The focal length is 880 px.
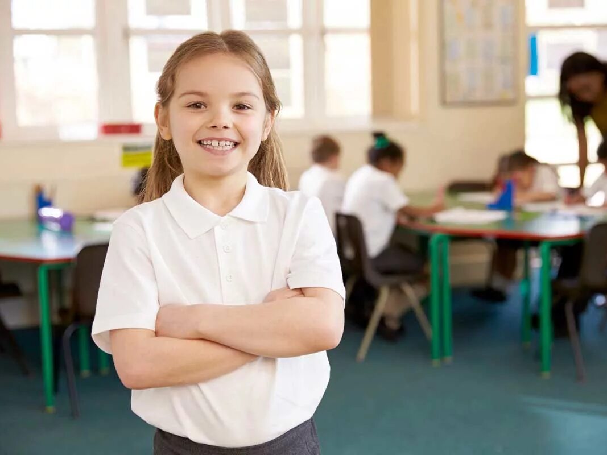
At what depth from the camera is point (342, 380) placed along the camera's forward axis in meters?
4.05

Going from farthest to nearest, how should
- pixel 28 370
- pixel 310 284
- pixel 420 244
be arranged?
1. pixel 420 244
2. pixel 28 370
3. pixel 310 284

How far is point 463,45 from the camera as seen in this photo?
5.90 metres

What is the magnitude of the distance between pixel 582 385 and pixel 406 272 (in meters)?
1.10

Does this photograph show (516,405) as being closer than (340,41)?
Yes

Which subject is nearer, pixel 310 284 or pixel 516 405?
pixel 310 284

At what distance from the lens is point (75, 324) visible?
3.62 m

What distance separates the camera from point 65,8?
17.2 feet

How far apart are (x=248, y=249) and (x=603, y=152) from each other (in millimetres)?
3692

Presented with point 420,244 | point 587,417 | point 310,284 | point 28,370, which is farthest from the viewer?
point 420,244

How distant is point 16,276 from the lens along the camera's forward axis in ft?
16.8

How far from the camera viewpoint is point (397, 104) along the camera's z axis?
6130 millimetres

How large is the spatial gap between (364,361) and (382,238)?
2.31ft

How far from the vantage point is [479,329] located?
4907 mm

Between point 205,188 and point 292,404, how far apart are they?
36cm

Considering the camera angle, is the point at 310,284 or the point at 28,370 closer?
the point at 310,284

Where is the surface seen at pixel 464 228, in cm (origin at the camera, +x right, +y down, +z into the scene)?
(76, 1, 412)

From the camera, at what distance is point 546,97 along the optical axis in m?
6.43

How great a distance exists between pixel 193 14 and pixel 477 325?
2.58m

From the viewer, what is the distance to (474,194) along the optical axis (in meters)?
5.48

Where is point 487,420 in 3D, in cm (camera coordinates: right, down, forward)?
(73, 76, 347)

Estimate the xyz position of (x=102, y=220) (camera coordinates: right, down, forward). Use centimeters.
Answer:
(-106, -3, 465)

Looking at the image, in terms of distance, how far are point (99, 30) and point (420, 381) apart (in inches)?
113
